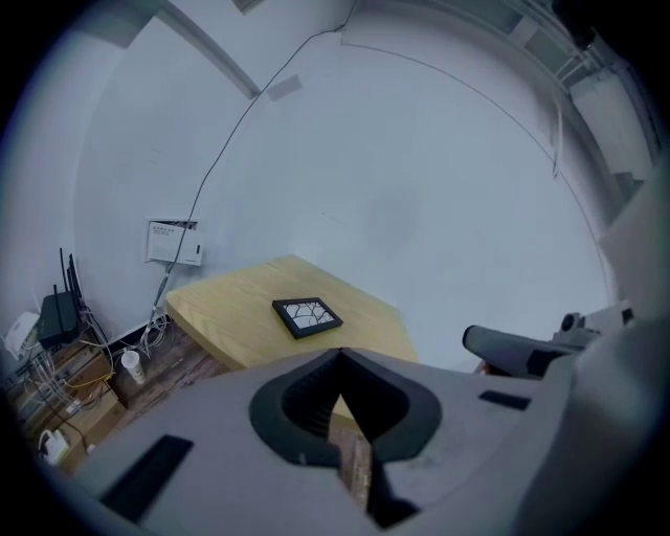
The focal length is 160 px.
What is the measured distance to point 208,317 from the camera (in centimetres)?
22.5

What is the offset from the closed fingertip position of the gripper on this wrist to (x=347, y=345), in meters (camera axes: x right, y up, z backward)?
(0.016, -0.127, -0.231)

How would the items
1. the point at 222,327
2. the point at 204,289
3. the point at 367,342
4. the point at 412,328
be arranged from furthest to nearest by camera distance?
1. the point at 412,328
2. the point at 367,342
3. the point at 204,289
4. the point at 222,327

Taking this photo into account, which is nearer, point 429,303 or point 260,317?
point 260,317

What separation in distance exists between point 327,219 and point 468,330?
0.680 meters

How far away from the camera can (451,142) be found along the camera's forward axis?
535 mm

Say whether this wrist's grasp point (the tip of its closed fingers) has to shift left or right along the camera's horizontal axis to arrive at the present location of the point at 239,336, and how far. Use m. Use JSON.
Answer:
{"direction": "left", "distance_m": 0.172}

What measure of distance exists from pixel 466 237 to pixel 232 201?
1218 mm

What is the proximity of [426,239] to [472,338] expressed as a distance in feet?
2.149

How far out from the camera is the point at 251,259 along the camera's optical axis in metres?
0.809

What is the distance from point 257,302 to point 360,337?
275 mm

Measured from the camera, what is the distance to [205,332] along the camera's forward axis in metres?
0.199

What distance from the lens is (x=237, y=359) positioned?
0.629 ft

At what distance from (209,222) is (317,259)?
0.697 metres

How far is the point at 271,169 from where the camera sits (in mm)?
682

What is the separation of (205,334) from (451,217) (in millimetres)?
916

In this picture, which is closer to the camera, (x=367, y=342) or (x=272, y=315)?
(x=272, y=315)

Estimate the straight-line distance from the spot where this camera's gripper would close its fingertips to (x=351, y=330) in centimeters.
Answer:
32.3

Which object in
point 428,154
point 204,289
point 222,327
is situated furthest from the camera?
point 428,154

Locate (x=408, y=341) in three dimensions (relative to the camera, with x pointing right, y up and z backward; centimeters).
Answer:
(25.0, -25.7, -48.9)

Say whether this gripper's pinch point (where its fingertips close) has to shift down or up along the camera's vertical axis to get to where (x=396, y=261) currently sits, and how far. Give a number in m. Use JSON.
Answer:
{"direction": "up", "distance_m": 0.084}

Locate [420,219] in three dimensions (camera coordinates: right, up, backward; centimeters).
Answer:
(37.8, 21.9, -64.7)

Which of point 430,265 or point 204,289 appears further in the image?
point 430,265

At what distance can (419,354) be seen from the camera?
78.9 cm

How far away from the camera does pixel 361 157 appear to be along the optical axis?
2.054ft

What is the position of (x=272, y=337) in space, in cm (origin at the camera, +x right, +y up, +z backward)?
(-11.8, -12.9, -26.6)

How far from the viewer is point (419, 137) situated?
1.838ft
